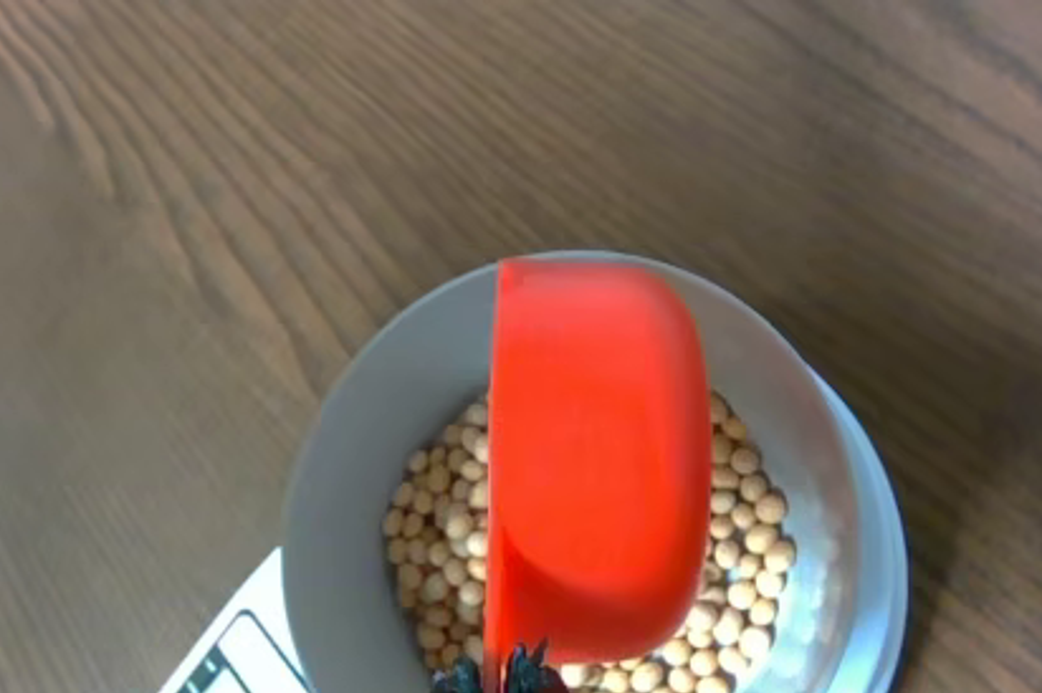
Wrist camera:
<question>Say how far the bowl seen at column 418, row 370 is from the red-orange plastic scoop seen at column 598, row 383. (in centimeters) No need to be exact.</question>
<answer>9</answer>
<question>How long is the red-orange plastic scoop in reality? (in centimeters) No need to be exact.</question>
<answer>6</answer>
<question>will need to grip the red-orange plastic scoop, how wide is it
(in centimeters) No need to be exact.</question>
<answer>3</answer>
